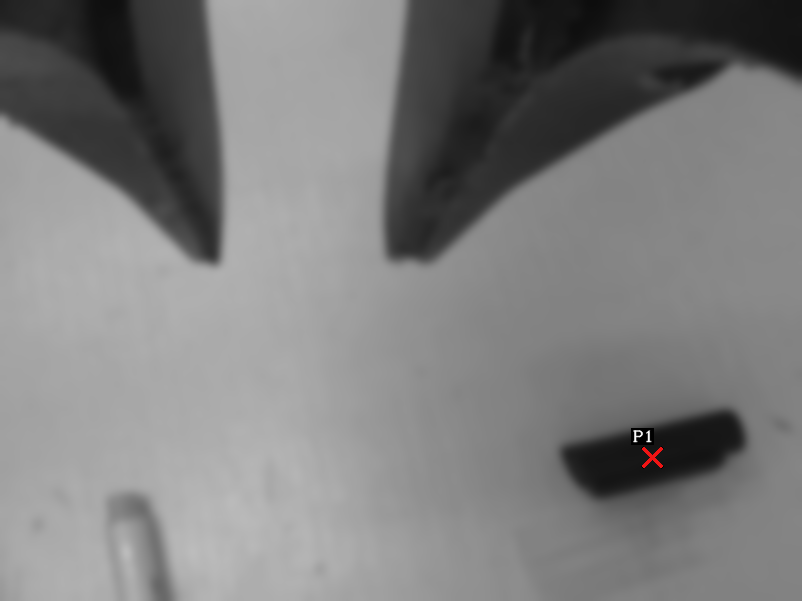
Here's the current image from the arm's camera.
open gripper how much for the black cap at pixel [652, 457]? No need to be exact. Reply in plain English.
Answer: It's about 14 millimetres across.
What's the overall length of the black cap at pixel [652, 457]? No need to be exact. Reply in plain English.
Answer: I'd guess 42 millimetres.
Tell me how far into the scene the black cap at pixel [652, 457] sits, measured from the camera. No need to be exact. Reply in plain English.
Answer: 211 millimetres, roughly.
